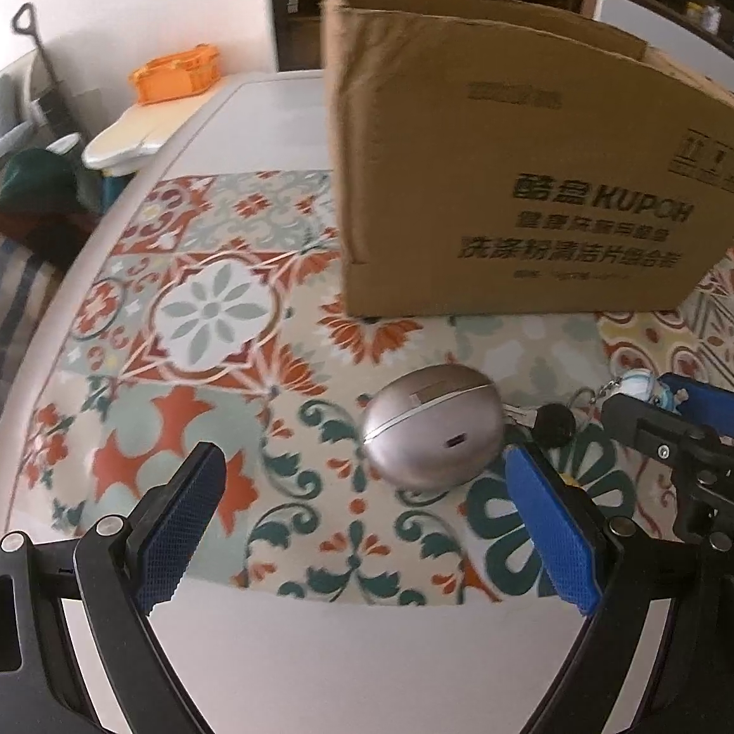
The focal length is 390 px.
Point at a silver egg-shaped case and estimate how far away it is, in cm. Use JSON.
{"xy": [431, 433], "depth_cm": 14.4}
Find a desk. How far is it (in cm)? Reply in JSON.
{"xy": [257, 658], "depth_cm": 11.5}
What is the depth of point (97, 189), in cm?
105.6
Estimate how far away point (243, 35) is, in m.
1.045
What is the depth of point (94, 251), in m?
0.244
